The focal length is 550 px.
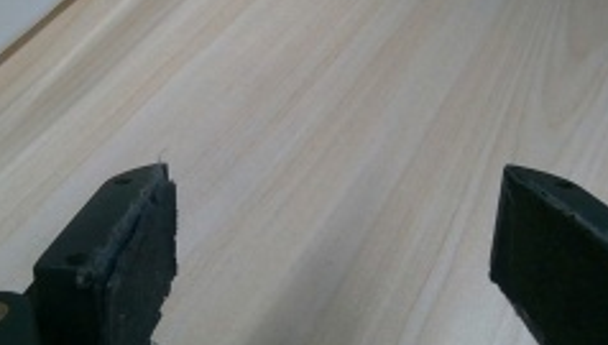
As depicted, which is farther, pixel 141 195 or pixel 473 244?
pixel 473 244

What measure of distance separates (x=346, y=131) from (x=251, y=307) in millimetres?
69

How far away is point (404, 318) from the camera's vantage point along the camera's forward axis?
15.7cm

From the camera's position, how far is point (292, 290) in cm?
15.5

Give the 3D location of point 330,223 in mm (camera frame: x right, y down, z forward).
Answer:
(8, 15, 169)

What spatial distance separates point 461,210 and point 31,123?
0.452 feet

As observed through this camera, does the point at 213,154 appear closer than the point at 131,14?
Yes

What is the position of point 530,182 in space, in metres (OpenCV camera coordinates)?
(0.037, 0.002, 0.092)

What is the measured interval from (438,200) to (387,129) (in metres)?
0.030

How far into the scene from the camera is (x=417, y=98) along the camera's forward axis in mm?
202

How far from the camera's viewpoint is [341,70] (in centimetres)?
20.2

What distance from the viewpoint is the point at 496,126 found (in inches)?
7.93

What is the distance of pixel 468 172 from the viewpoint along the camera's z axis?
0.188m

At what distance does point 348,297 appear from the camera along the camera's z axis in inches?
6.18

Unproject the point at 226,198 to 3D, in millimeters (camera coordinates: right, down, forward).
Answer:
(-24, 8, 167)

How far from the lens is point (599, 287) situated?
0.247 ft

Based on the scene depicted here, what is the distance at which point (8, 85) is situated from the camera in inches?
6.84

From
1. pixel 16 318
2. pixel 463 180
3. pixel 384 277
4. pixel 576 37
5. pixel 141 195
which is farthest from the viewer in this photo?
pixel 576 37

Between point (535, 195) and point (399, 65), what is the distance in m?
0.128

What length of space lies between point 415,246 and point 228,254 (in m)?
0.056

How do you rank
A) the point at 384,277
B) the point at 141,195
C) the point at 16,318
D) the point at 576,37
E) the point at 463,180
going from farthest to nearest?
the point at 576,37 > the point at 463,180 > the point at 384,277 > the point at 141,195 > the point at 16,318

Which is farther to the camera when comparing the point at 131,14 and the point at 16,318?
the point at 131,14

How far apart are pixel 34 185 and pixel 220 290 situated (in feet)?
0.206
